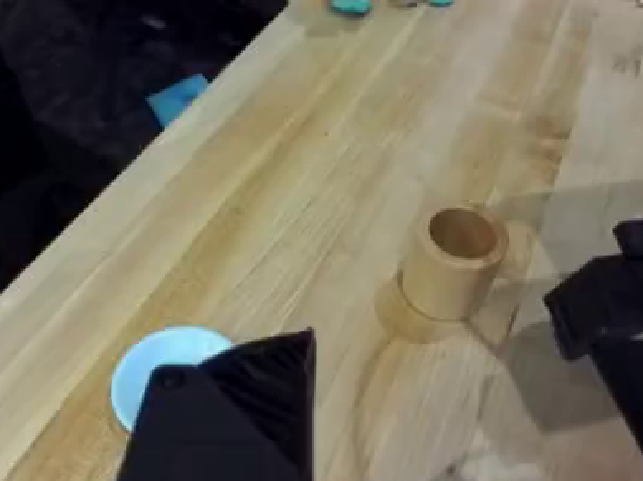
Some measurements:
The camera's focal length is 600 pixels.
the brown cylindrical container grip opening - 0.055 m
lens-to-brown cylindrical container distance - 0.367 m
